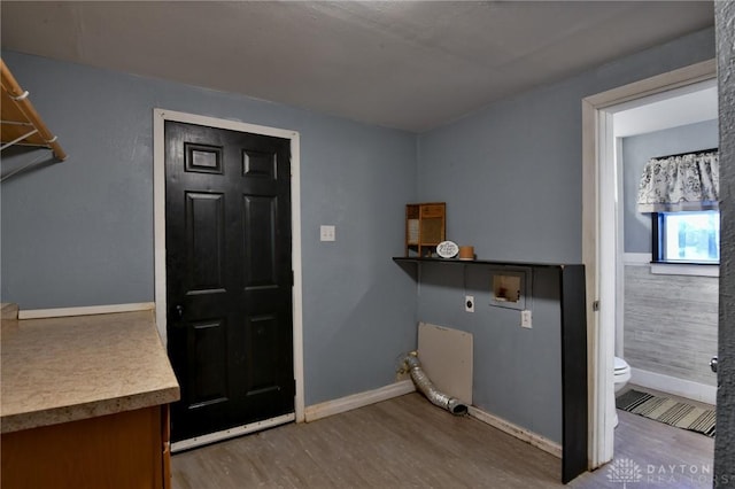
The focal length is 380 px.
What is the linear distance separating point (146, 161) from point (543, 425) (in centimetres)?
287

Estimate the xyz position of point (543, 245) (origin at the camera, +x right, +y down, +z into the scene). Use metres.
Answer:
(1.11, 0.00, 2.41)

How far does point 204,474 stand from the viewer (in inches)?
82.5

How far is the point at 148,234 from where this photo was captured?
221cm

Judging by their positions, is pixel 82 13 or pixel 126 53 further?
pixel 126 53

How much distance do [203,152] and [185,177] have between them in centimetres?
20

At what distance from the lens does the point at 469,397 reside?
9.34 feet

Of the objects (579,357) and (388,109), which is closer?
(579,357)

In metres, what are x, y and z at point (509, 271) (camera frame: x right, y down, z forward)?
(0.96, 0.18, 2.59)

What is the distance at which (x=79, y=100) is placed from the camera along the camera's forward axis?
2.03m

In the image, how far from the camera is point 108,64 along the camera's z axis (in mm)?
2033

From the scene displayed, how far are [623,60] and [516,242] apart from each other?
45.5 inches

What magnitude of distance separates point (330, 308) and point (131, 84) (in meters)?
1.88

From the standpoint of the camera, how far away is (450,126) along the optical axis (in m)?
3.04

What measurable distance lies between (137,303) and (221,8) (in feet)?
5.26

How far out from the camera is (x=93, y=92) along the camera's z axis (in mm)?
2064

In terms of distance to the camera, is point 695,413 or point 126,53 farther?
point 695,413

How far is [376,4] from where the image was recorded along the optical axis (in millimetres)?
1511

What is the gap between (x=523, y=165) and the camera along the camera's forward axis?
2516 mm

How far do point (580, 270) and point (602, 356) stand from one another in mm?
500

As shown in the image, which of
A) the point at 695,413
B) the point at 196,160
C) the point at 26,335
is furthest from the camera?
the point at 695,413

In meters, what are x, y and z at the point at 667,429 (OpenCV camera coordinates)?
(2.03, 1.26, 2.59)

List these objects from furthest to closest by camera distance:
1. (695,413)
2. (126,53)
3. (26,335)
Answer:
(695,413) > (126,53) > (26,335)
